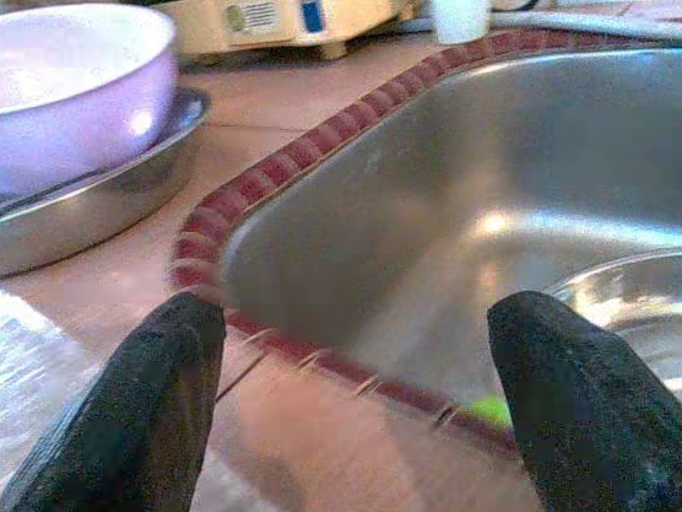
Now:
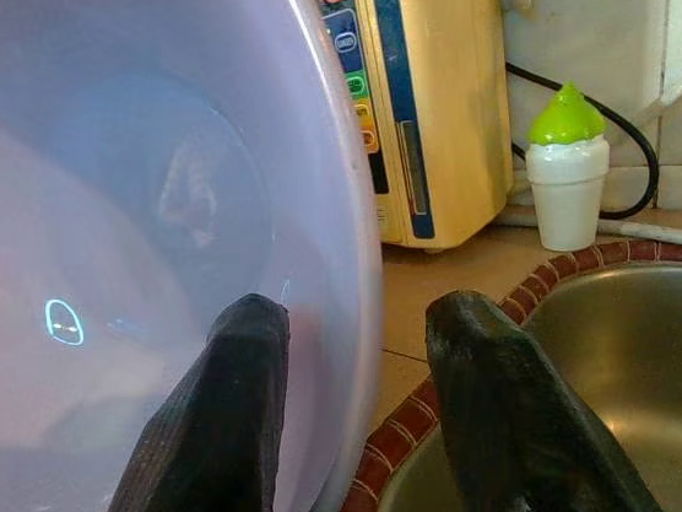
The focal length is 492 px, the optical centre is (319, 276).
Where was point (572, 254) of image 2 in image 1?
[463, 46]
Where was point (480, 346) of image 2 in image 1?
on the gripper
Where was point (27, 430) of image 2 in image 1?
out of view
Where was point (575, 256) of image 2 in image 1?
[466, 47]
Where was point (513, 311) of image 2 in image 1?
[397, 93]
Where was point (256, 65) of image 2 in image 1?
out of view
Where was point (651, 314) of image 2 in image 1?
[534, 104]
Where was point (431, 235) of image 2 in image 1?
[320, 27]
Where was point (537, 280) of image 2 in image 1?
[426, 69]
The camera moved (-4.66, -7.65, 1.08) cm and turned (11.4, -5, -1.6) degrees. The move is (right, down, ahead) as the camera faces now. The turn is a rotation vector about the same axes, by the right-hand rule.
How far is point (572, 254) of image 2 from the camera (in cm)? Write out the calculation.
In image 1: (463, 46)
Lens distortion: small
Without the rotation = (463, 46) rotated by (-11.4, 5, 1.6) degrees = (504, 156)
Parallax in y = 156 - 254 = -98 px
Pixels from centre = 156 - 276 = -120 px
Depth = (focal length × move down - pixels from centre × move ahead) / parallax = (492 × (-7.65) - (-120) × 1.08) / (-98) = (-3763.8 - (-129.6)) / (-98) = -3634.2 / (-98) = 37.1 cm
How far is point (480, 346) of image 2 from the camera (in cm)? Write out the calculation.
In image 1: it moves with the camera, so can't triangulate
Estimated depth ≈ 7.4 cm
